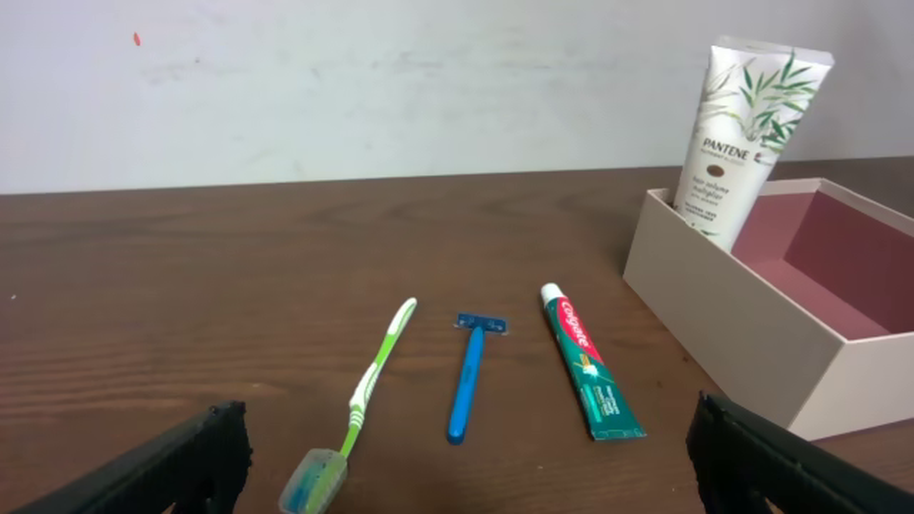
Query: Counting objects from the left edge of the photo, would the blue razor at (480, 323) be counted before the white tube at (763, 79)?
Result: yes
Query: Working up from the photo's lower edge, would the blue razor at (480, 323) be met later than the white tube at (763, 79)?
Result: no
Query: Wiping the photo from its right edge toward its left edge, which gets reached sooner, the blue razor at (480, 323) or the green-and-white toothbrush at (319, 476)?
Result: the blue razor
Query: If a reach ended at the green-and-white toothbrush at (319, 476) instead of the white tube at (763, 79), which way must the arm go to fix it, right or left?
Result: right
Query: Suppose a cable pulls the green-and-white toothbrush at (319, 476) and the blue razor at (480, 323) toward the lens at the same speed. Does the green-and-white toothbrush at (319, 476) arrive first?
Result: yes
